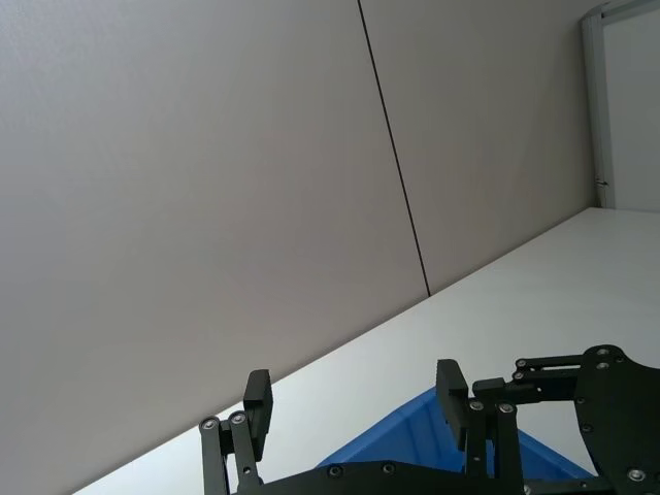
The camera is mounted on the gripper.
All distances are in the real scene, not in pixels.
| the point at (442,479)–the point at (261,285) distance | 44.3 cm. |
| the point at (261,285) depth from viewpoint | 54.8 cm. |
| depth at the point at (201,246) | 50.6 cm. |
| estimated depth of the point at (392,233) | 63.5 cm. |
